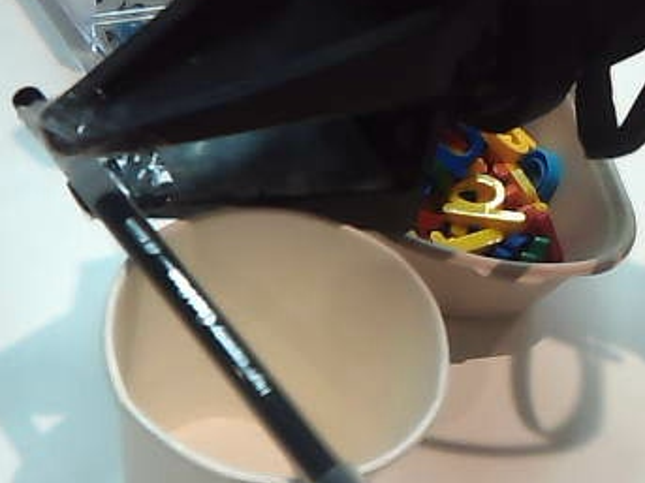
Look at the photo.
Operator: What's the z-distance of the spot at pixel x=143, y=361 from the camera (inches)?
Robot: 8.1
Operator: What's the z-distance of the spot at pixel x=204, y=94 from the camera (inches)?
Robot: 6.9
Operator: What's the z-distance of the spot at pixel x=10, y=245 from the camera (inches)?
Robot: 11.3
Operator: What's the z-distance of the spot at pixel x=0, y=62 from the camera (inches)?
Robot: 13.6
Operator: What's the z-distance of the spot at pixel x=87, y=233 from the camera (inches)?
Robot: 11.7
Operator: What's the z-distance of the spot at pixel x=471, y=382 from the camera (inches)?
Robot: 11.6
